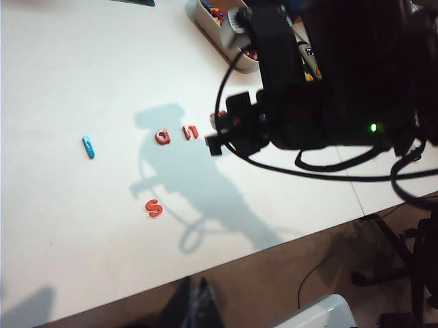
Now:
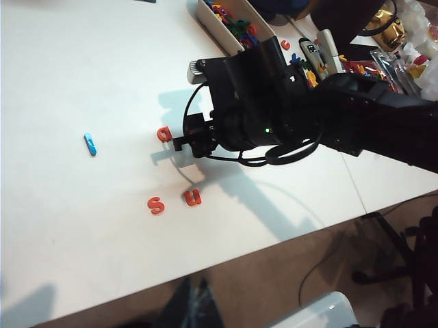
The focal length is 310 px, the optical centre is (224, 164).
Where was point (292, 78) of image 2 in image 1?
moved
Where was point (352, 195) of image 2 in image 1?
[350, 197]
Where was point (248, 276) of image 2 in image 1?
[247, 278]
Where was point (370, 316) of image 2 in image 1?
[369, 318]
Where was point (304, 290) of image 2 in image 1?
[304, 292]
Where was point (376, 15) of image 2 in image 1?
hidden
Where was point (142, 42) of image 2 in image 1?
[141, 45]
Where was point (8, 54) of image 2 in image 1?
[8, 58]
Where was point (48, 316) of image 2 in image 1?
[48, 317]
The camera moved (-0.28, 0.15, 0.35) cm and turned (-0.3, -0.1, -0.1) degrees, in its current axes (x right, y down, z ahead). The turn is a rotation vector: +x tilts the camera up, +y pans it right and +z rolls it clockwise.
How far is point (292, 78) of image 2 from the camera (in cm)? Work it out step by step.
Match in image 1: it moved, so can't triangulate
Depth ≈ 31.8 cm
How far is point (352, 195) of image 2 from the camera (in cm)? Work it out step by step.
Match in image 1: (350, 197)
Lens distortion: small
With the camera's turn undone = (350, 197) rotated by (0.3, 0.1, 0.1) degrees = (351, 196)
Parallax in x = 351 − 352 = -1 px, too small to triangulate
Depth ≈ 64.8 cm
